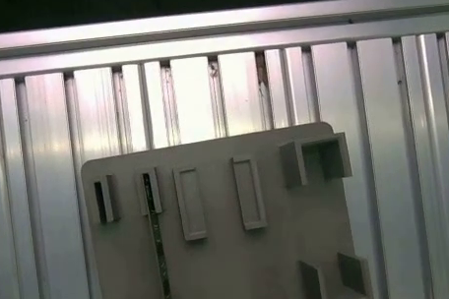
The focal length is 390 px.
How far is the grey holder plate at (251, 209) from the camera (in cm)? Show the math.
Actual size ≈ 20.4 cm
Edges: (99, 276), (350, 234)
Size in pixels = √((350 − 99)² + (276 − 234)²) = 254 px
Depth = focal length × actual size / size in pixels = 390 × 20.4 / 254 = 31.3 cm
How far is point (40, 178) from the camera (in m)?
0.315
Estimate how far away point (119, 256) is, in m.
0.308
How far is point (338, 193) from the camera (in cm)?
31.6
